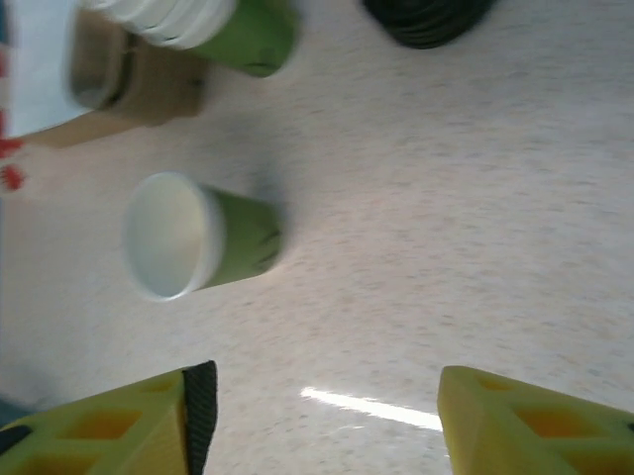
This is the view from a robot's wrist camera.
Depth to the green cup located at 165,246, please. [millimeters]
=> 290 mm
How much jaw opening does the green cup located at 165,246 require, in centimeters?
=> 7.6 cm
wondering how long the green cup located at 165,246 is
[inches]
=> 4.6 in
